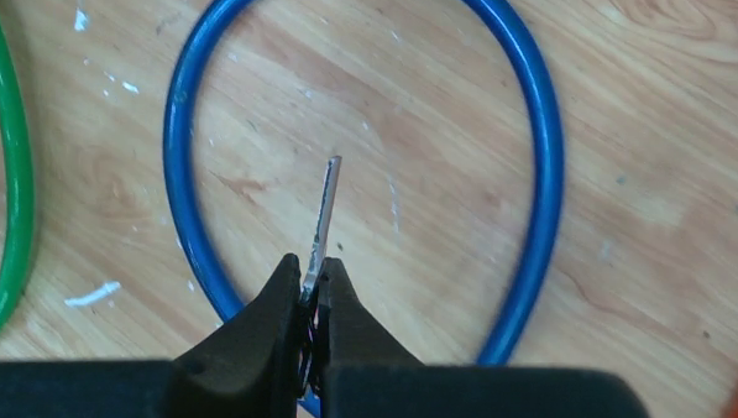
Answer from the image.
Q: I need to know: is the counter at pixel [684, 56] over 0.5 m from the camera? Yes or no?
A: No.
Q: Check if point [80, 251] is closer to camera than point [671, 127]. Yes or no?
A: No.
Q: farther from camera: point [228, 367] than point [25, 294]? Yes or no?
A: No.
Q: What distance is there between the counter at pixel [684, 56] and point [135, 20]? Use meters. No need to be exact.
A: 0.24 m.
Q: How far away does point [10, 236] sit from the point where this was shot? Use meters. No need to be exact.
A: 0.25 m.
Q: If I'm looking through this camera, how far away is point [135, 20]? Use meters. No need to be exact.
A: 0.24 m.
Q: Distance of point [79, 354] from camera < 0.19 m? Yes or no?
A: No.
